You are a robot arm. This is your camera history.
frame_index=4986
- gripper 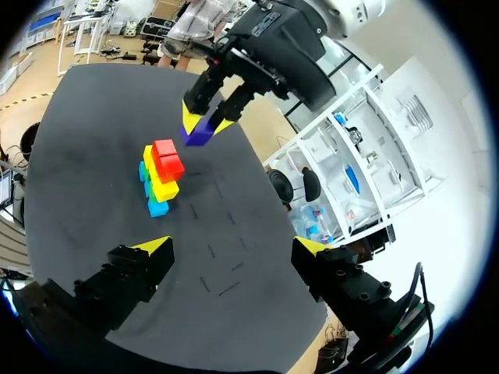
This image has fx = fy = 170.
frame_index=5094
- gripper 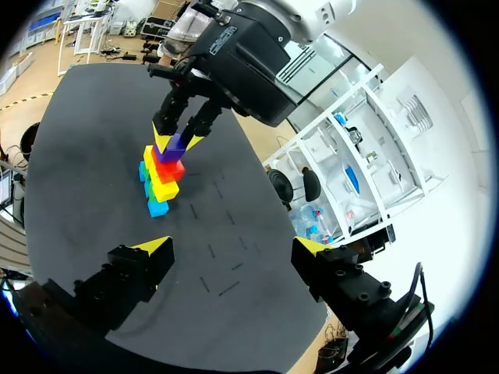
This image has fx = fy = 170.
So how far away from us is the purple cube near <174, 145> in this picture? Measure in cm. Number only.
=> 20.2
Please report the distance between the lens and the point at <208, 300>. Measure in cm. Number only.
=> 25.1
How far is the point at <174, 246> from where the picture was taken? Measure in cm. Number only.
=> 27.4
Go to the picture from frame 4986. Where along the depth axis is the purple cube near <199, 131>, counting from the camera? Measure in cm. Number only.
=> 19.3
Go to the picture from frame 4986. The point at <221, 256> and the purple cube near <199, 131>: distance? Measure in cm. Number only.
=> 25.3
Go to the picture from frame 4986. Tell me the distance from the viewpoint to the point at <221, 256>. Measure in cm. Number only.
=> 31.9
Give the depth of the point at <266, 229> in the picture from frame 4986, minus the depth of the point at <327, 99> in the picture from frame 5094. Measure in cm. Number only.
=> -199.5
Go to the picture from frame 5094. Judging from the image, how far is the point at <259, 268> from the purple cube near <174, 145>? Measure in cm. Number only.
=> 32.7
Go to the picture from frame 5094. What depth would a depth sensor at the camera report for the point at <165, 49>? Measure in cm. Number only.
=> 106.9
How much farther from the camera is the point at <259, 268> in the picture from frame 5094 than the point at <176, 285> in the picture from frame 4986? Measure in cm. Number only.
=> 11.9
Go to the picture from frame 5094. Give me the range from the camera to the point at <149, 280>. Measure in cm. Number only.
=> 6.7
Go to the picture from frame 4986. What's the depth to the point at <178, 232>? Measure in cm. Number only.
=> 29.1
